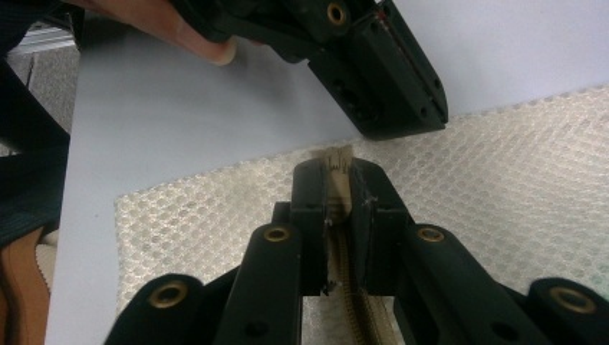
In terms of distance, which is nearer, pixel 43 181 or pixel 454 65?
pixel 454 65

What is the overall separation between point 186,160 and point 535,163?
0.445 feet

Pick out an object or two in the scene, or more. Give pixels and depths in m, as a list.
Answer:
- zipper tape (338, 155): 0.102 m

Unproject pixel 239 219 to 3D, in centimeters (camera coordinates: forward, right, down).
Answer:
(11.4, -2.4, 1.7)

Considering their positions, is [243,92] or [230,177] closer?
[230,177]

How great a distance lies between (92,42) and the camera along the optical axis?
6.31 inches

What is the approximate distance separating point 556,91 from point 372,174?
0.105 meters

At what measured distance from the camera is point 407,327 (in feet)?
0.217

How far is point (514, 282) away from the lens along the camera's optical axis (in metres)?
0.101

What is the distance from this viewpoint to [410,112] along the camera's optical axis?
0.090m

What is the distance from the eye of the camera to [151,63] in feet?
0.498

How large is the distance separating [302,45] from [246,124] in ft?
0.192

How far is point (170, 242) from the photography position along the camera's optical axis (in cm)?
11.2

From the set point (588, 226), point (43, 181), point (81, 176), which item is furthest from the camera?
point (43, 181)

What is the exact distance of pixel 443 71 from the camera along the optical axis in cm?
13.9

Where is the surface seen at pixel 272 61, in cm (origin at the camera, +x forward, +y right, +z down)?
(14.7, -1.5, -5.2)

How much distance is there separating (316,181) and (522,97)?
0.346ft

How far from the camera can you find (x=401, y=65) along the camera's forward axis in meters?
0.085
